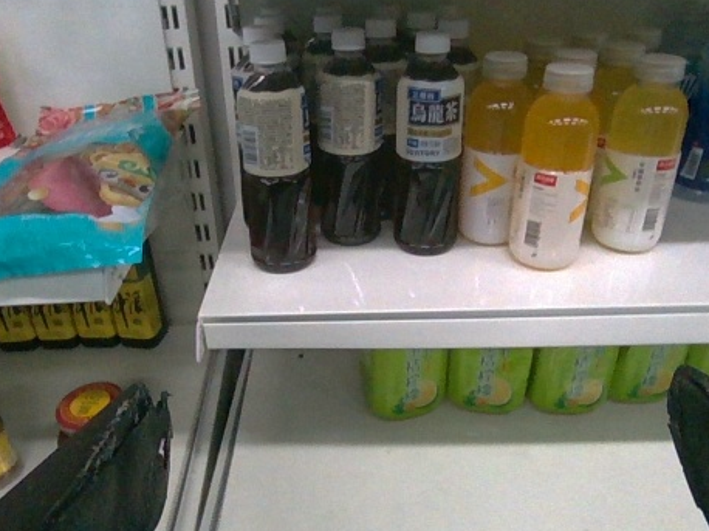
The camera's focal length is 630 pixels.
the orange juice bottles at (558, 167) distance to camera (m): 0.544
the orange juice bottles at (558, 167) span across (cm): 6.4
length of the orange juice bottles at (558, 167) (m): 0.188
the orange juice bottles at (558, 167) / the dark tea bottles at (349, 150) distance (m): 0.192
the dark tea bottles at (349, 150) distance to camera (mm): 598
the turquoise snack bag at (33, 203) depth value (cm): 52.6
